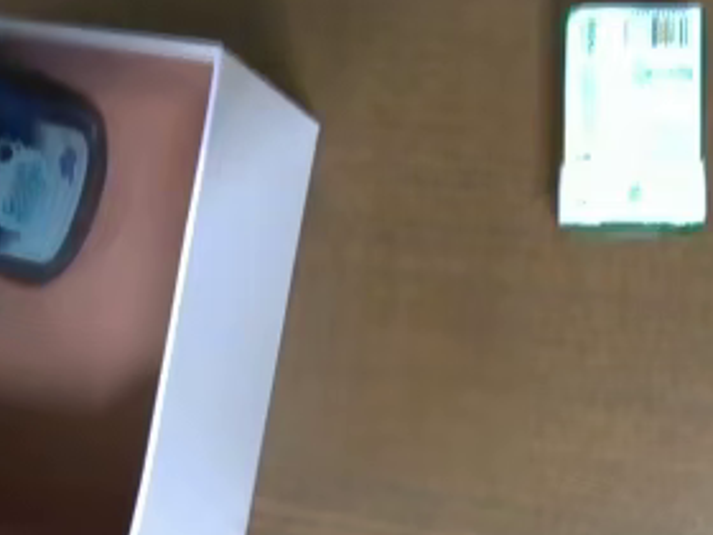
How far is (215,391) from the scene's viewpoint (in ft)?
1.04

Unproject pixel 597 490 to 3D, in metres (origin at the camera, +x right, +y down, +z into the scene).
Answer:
(0.098, 0.091, 0.325)

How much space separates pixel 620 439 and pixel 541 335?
5.4 centimetres

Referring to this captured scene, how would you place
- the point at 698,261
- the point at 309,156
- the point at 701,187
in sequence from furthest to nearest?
1. the point at 309,156
2. the point at 698,261
3. the point at 701,187

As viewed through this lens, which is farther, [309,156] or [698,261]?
[309,156]

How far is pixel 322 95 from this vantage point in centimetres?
38.1

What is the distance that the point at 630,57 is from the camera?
0.31m

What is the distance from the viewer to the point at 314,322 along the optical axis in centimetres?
37.0

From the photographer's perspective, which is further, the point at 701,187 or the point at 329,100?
the point at 329,100

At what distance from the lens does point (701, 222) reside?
0.30 meters

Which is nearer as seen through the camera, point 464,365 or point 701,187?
point 701,187

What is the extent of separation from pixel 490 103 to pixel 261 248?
11.6 centimetres

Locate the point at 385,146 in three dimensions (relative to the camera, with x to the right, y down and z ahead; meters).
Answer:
(0.014, -0.053, 0.370)

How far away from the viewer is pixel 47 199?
366 millimetres

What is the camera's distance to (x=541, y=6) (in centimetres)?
35.7

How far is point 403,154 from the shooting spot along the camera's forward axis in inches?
14.46

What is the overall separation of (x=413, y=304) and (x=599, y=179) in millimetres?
97

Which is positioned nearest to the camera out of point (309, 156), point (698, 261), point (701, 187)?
point (701, 187)

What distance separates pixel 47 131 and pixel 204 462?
149 mm

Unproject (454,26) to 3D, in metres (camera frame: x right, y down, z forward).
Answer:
(0.044, -0.107, 0.367)

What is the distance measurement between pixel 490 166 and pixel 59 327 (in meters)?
0.21

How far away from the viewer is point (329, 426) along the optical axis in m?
0.36

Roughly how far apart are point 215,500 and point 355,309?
95 millimetres
